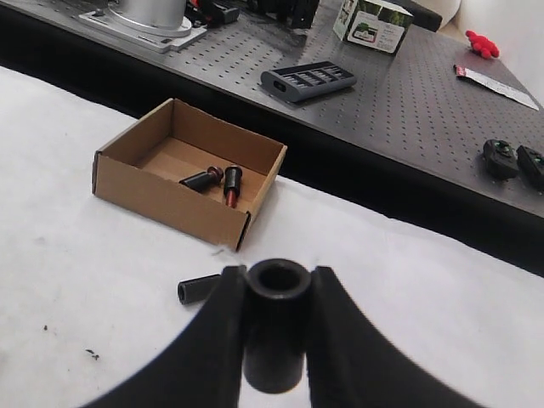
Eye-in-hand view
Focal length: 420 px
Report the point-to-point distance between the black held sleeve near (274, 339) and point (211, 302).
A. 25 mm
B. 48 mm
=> A.
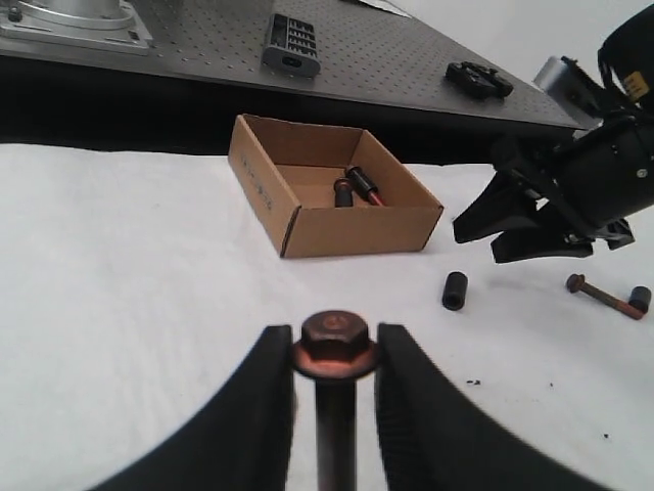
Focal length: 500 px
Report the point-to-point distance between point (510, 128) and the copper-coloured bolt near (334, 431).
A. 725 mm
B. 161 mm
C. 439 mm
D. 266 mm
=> A.
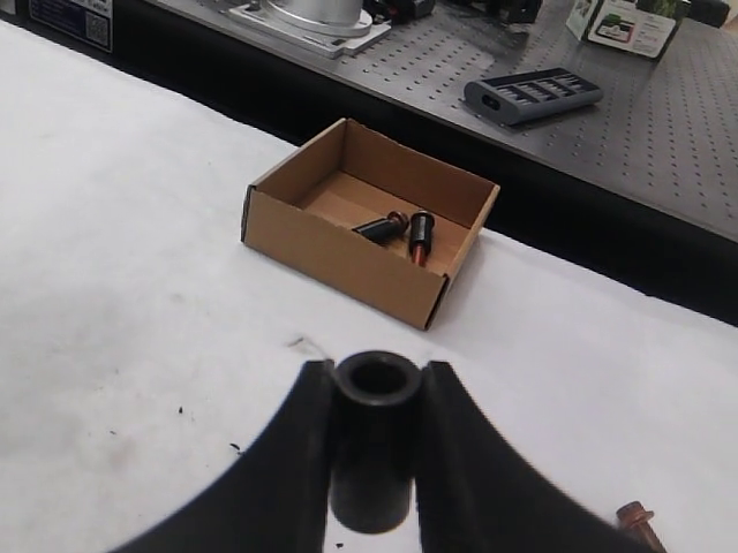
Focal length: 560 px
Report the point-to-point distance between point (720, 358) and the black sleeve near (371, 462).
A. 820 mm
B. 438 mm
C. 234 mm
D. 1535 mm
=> B.
